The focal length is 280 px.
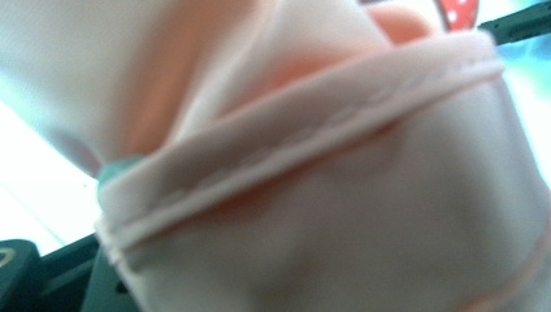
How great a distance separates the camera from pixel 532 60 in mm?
227

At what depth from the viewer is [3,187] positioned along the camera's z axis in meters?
0.188

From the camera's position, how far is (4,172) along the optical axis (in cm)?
19.1

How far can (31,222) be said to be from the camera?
0.182 meters

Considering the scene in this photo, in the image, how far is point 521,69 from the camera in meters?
0.225

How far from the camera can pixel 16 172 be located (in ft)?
0.628

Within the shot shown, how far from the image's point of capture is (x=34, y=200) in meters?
0.188

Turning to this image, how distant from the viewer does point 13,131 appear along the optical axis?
0.198 metres

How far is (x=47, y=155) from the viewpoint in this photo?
0.195 meters
